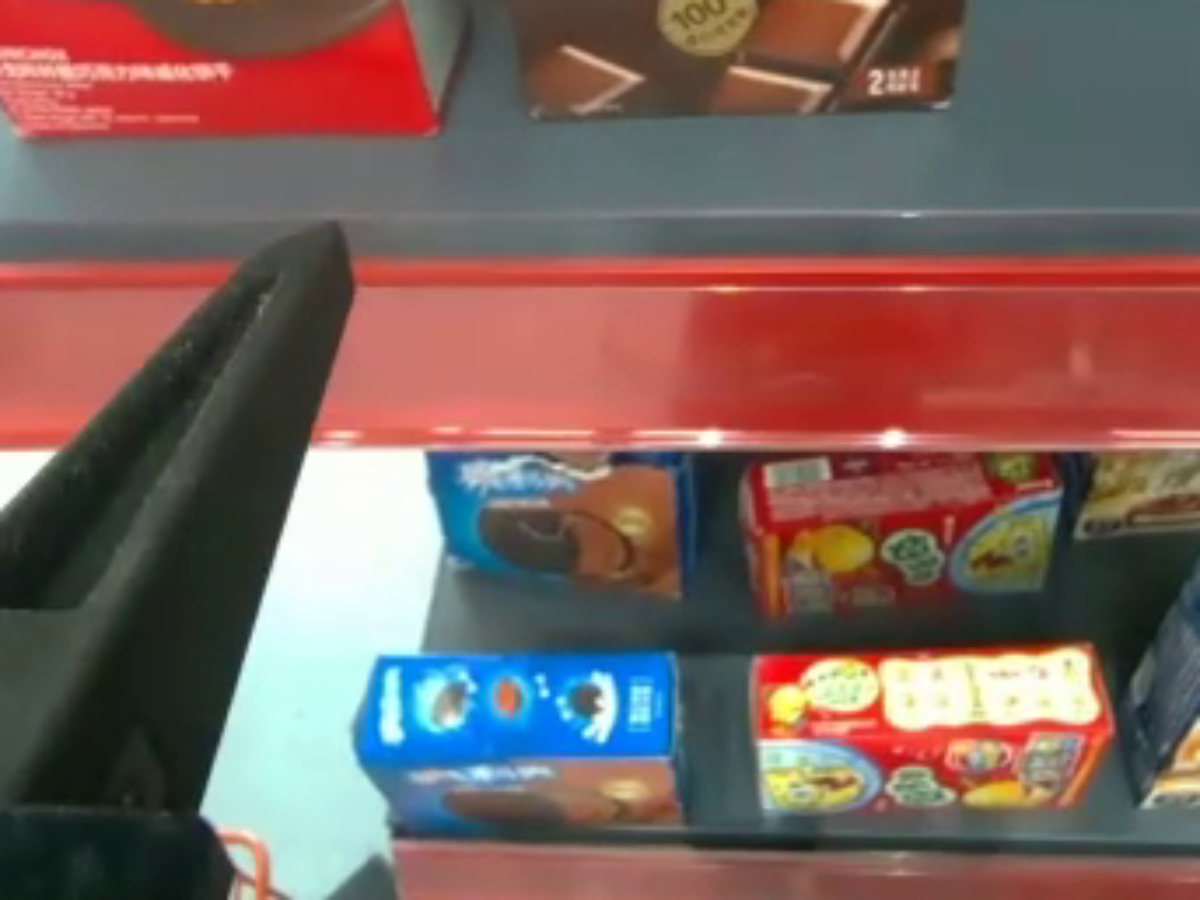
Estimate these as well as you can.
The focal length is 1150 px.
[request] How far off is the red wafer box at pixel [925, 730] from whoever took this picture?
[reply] 44.8 centimeters
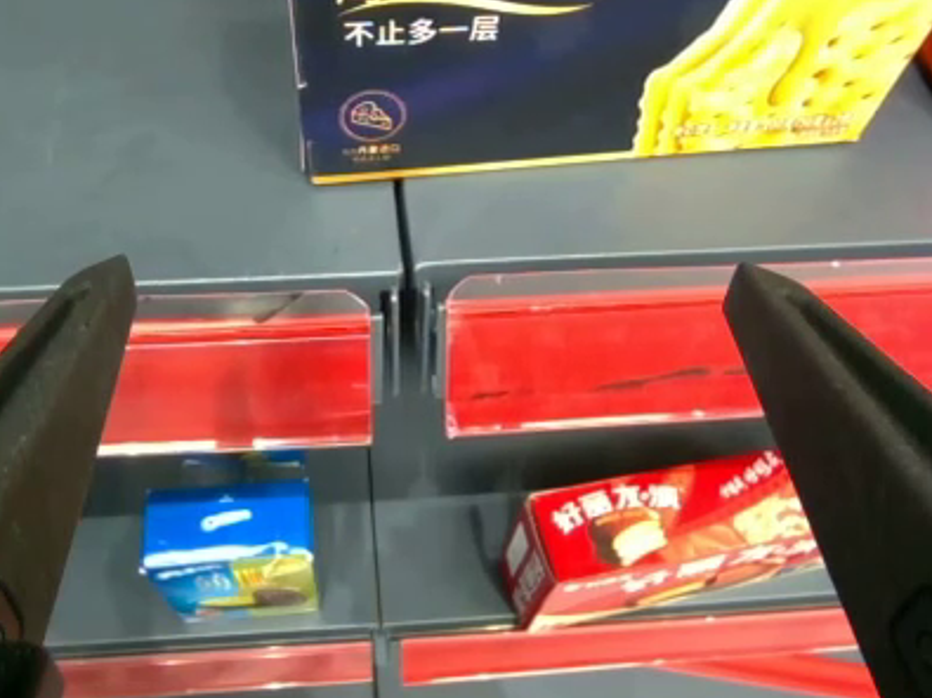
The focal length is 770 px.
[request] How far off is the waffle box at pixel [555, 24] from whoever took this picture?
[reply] 17.6 centimeters
